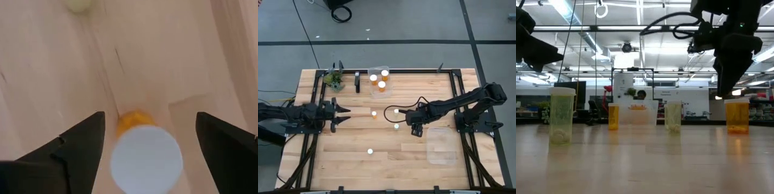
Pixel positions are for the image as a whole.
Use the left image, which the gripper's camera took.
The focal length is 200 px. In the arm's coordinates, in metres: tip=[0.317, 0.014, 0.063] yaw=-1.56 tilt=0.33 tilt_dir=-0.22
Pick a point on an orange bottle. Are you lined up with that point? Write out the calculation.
Orange bottle: pixel (142, 148)
Spot straight below the gripper: (141, 102)
Offset right in the picture ≈ -0.006 m
Offset up in the picture ≈ -0.018 m
Picture right, in the arm's axes = (cos(yaw), sin(yaw)) = (cos(-1.56), sin(-1.56)) = (0.011, -1.000)
Picture up, in the arm's axes = (-sin(yaw), cos(yaw)) = (1.000, 0.011)
Move = offset right × picture right + offset up × picture up = -0.006 × (0.011, -1.000) + (-0.018) × (1.000, 0.011) = (-0.018, 0.006) m
Goal = tip + move = (0.317, 0.014) + (-0.018, 0.006) = (0.299, 0.020) m
Length of the move = √((-0.018)² + 0.006²) = 0.019 m
Lined up (within 0.02 m)? 0.019 < 0.02, so yes
